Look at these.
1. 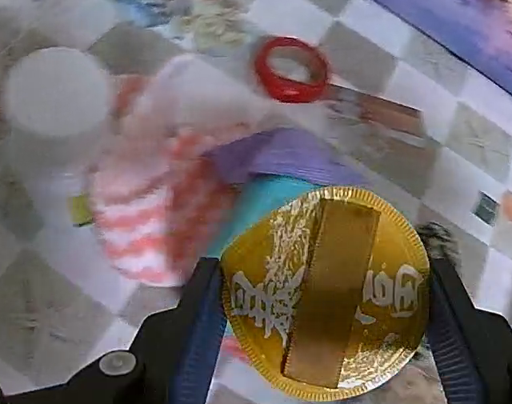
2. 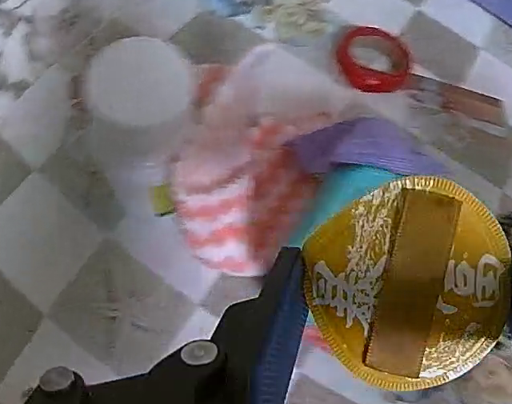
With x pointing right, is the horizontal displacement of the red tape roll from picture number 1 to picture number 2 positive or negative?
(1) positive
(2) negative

(1)

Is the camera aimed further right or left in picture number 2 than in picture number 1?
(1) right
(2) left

(2)

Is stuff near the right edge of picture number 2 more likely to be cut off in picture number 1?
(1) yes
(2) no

(2)

